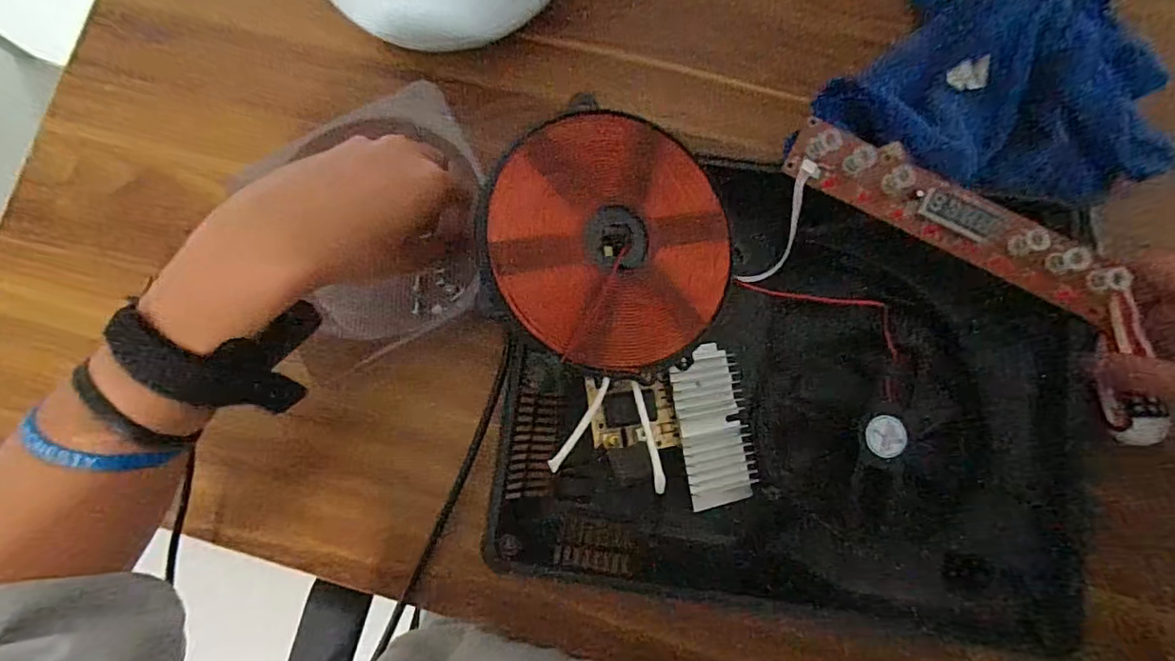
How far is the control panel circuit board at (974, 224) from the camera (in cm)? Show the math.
Edges: (797, 134), (1119, 292)
Physical size ~ 21.6 cm
Size in the image = sqrt((1119 - 797)**2 + (292 - 134)**2) = 359 px
Focal length ~ 540 px
Distance from the camera = focal length * physical size / size in the image = 540 * 21.6 / 359 = 32.5 cm
